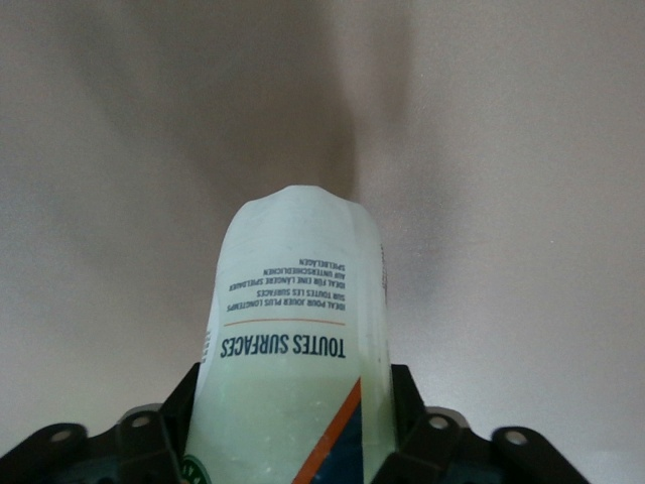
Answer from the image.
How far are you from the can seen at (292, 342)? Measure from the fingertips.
6.5 centimetres
